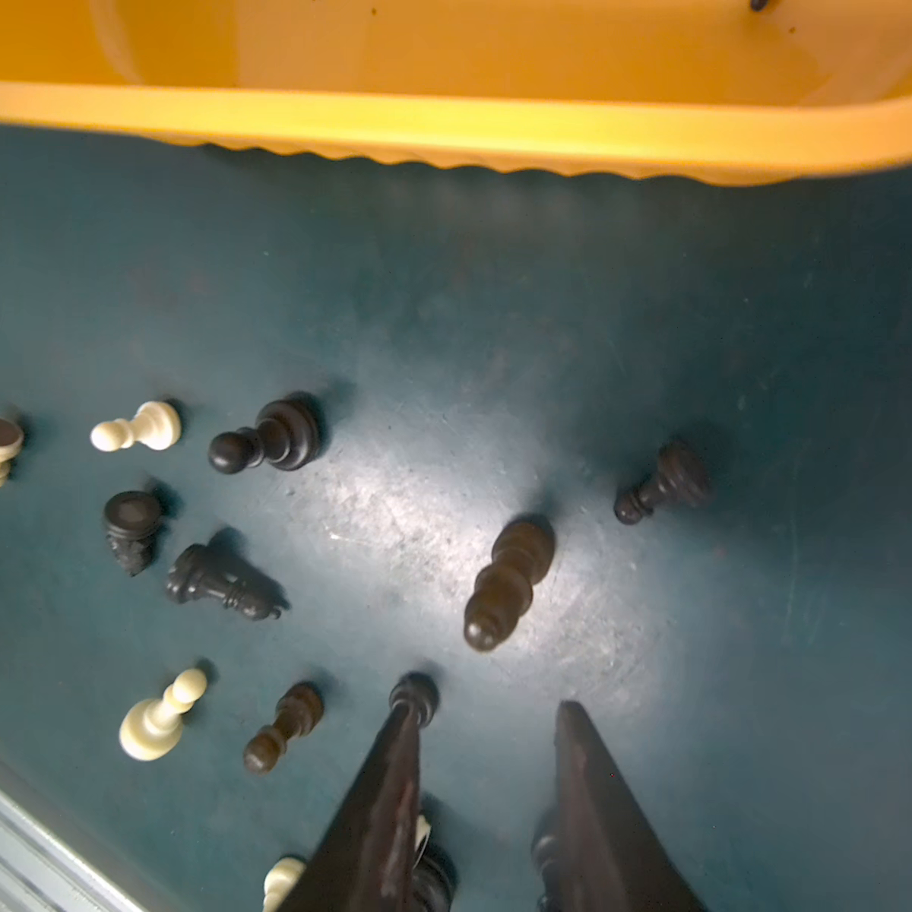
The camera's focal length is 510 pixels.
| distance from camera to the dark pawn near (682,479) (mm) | 127 |
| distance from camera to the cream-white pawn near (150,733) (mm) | 197 |
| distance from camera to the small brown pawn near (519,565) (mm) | 134 |
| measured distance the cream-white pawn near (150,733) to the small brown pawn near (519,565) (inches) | 6.6 |
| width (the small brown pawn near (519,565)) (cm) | 1.4 |
